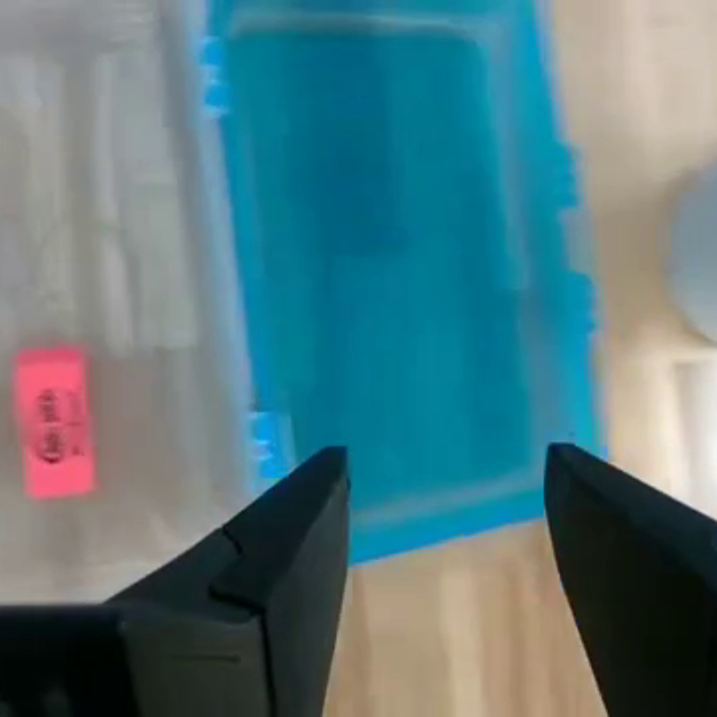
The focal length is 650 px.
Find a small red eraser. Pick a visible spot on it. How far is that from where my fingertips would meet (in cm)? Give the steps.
Where the fingertips would meet: at (460, 470), depth ≈ 10.9 cm
Small red eraser: at (50, 377), depth ≈ 21.5 cm
Forward = object depth − fingertip depth = 21.5 − 10.9 = 10.6 cm
Right of the fingertips ≈ -12.7 cm
Down from the fingertips ≈ -1.3 cm
Distance = √(forward² + right² + down²) = √(10.6² + (-12.7)² + (-1.3)²) = 16.6 cm
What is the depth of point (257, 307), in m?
0.24
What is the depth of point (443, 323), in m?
0.27
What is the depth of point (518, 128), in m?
0.28
